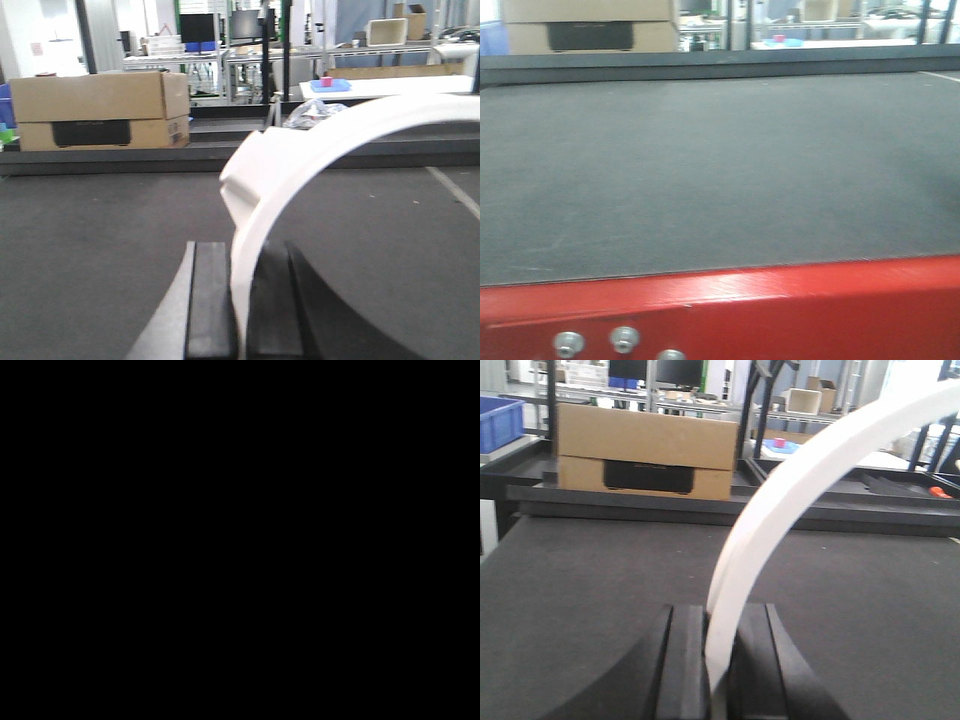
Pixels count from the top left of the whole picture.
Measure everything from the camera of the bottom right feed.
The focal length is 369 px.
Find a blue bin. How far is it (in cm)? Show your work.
Pixel: (498, 425)
Opposite edges: (502, 398), (502, 446)
Size in the image = 446 - 398 = 48 px
Real size: about 20.2 cm
Distance from the camera = focal length * real size / size in the image = 369 * 20.2 / 48 = 155.3 cm
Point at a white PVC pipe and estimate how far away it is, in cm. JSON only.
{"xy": [780, 503], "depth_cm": 8.5}
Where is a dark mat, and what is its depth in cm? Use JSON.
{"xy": [593, 578], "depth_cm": 73.4}
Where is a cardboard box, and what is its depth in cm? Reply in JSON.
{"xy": [649, 450], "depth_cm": 93.8}
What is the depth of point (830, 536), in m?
1.056
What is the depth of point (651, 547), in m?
0.874
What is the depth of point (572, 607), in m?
0.644
